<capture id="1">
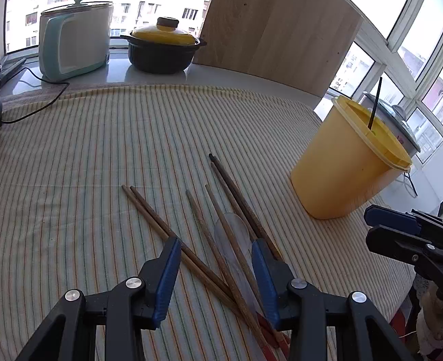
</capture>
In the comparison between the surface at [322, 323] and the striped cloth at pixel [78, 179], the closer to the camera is the surface at [322, 323].
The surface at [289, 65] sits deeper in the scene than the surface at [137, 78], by 0.233 m.
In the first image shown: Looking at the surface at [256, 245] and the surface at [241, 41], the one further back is the surface at [241, 41].
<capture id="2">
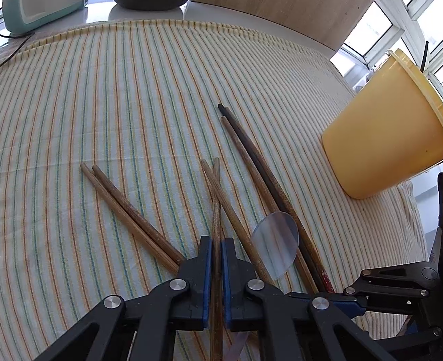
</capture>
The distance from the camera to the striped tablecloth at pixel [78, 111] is 0.131 m.
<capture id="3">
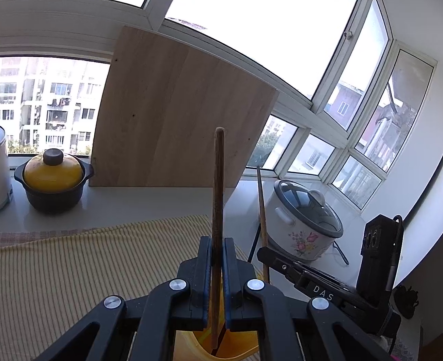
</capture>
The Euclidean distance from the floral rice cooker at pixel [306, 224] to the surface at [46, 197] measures 0.619 m.
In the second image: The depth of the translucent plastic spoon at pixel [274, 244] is 0.136 m.
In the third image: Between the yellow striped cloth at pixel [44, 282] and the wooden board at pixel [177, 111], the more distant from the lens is the wooden board.
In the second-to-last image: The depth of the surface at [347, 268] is 0.158 m.
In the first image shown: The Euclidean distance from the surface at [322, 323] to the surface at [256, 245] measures 0.057 m.
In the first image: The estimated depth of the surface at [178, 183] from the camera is 0.232 m.
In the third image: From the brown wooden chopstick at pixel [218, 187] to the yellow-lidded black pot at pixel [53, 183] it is 0.397 m.
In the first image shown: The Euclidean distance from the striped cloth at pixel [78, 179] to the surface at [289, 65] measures 0.680 m.
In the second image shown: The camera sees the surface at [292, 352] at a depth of 0.043 m.
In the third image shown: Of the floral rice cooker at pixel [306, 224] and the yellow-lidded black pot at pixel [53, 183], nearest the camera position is the yellow-lidded black pot.
